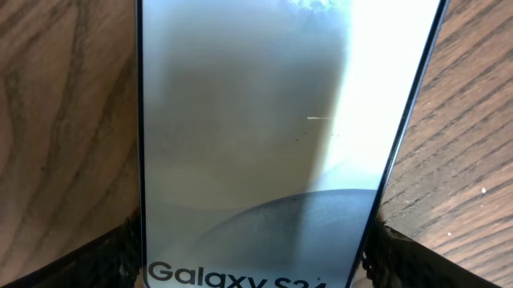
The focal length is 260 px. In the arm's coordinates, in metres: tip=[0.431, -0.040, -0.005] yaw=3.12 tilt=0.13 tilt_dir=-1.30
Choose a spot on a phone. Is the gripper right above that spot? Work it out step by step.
Phone: at (280, 79)
Spot straight below the gripper: (254, 236)
Offset right in the picture: about 0.007 m
Offset up in the picture: about 0.057 m
Picture right, in the arm's axes = (cos(yaw), sin(yaw)) = (cos(3.12), sin(3.12)) = (-1.000, 0.022)
Picture up, in the arm's axes = (-sin(yaw), cos(yaw)) = (-0.022, -1.000)
Move = offset right * picture right + offset up * picture up = 0.007 * (-1.000, 0.022) + 0.057 * (-0.022, -1.000) = (-0.008, -0.057) m
New position = tip + move = (0.431, -0.040) + (-0.008, -0.057) = (0.423, -0.097) m
Length of the move = sqrt((-0.008)^2 + (-0.057)^2) = 0.058 m
Lined up (within 0.02 m)? 0.058 >= 0.02, so no
